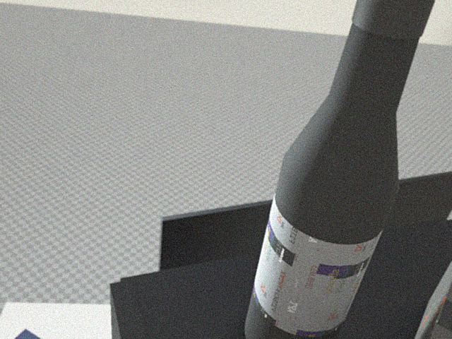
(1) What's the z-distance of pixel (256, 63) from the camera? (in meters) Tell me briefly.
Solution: About 4.05 m from the camera.
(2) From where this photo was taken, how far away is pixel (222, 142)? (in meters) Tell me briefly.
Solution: The depth is 2.94 m.
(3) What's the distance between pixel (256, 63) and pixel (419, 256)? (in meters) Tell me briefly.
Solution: Around 3.78 m, point to point.
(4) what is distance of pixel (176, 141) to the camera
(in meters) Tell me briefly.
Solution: 2.88 m.
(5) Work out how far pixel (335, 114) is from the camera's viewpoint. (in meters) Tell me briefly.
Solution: 0.21 m or so.
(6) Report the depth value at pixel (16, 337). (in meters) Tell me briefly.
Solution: Depth: 0.88 m.
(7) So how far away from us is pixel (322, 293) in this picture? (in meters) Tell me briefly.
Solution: Estimated at 0.25 m.
